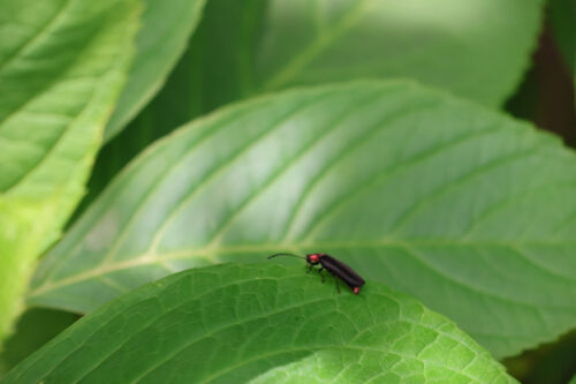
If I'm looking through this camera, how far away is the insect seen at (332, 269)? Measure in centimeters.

About 12.2 centimeters from the camera.

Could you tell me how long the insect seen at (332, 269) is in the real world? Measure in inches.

Around 0.5 inches long.

